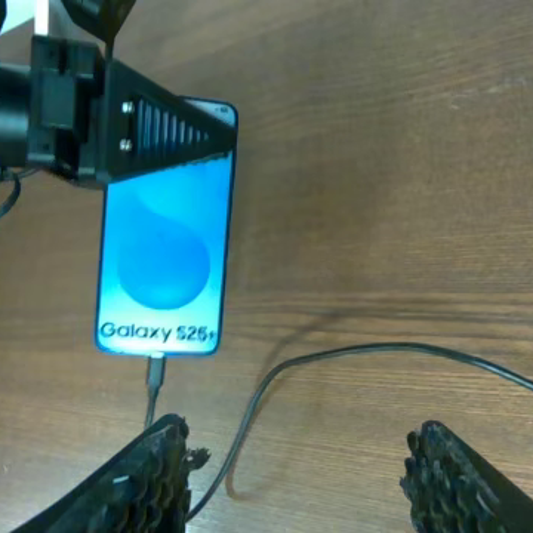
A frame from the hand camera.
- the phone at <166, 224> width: 7 centimetres
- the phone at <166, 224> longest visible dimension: 11 centimetres
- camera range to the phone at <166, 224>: 29 centimetres
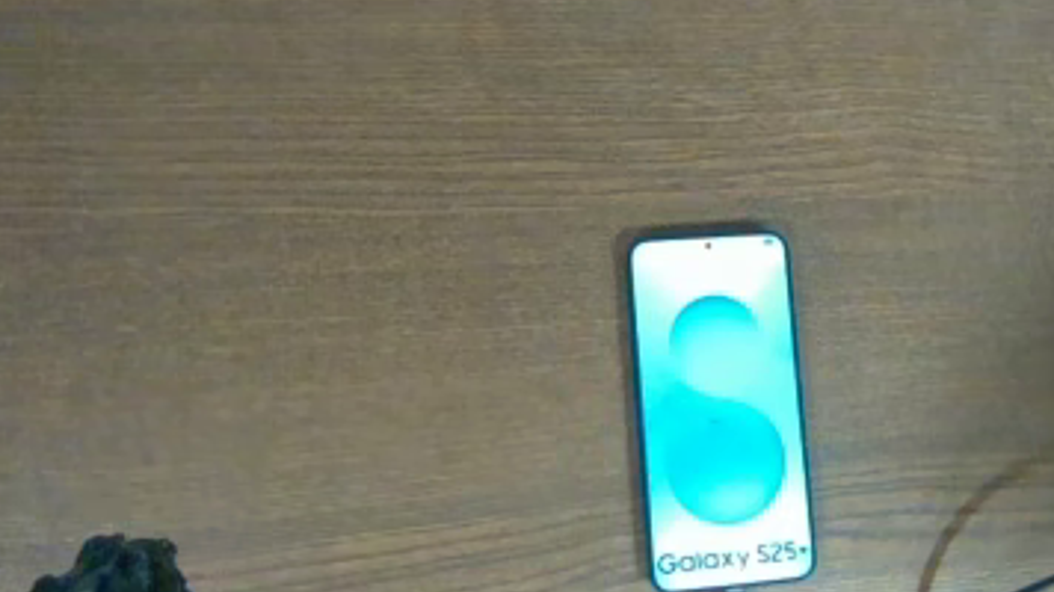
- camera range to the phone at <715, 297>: 44 centimetres
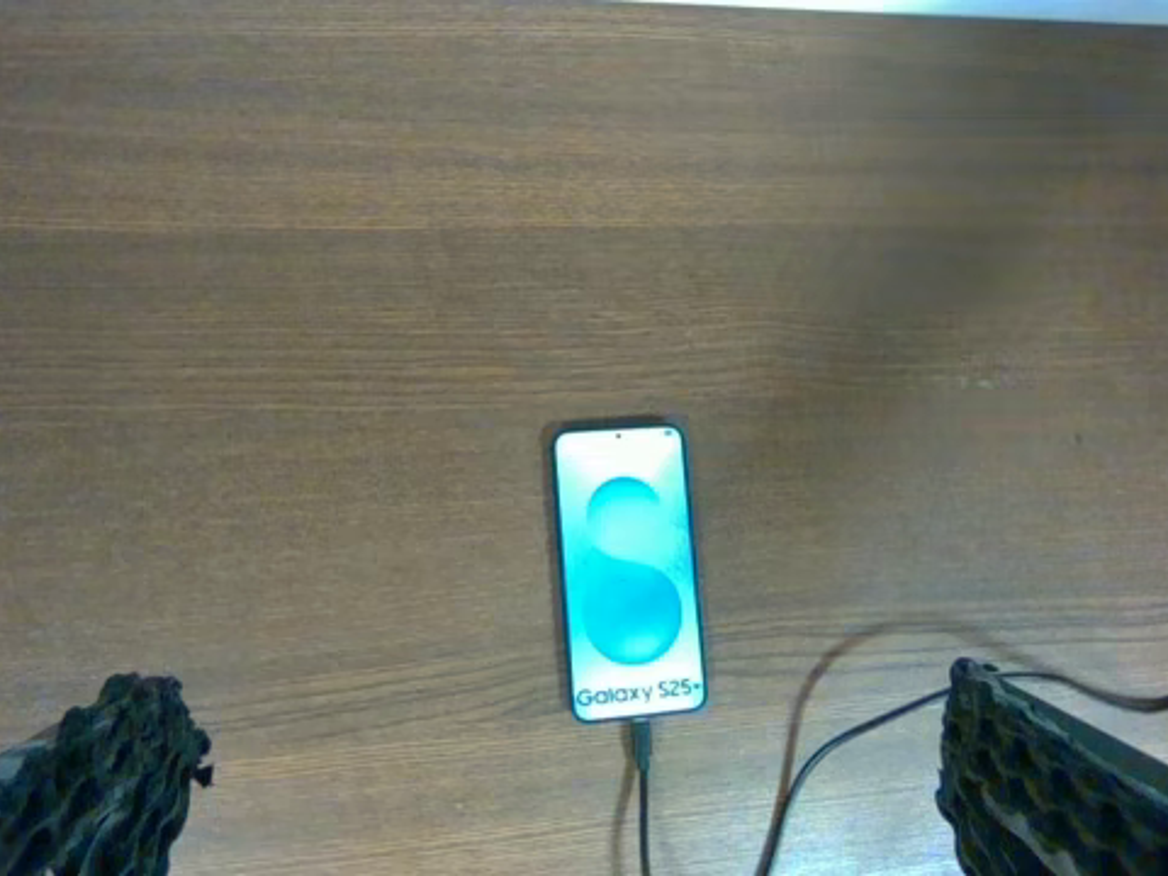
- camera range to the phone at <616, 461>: 44 centimetres
